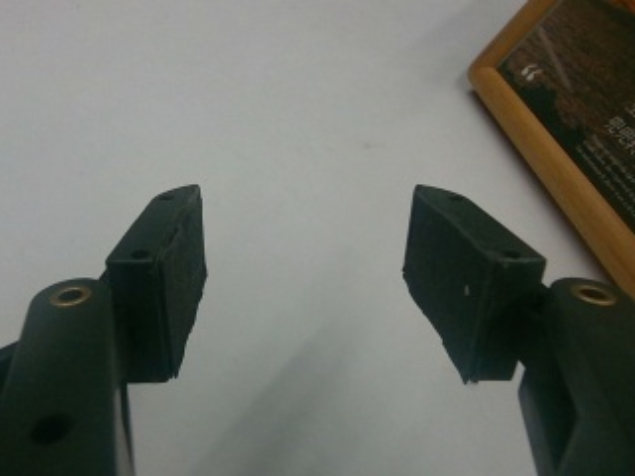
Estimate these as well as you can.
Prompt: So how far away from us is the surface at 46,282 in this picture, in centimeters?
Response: 14.7 centimetres

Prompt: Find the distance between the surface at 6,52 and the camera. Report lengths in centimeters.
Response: 24.0 centimetres

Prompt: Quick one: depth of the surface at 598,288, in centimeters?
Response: 7.9 centimetres

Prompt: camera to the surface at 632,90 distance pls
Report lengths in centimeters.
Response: 19.4 centimetres

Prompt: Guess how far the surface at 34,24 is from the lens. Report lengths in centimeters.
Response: 26.5 centimetres

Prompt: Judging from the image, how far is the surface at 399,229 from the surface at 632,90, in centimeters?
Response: 11.4 centimetres

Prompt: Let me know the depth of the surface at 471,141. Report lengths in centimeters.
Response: 24.1 centimetres

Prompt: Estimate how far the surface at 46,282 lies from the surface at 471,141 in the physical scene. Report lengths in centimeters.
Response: 21.4 centimetres

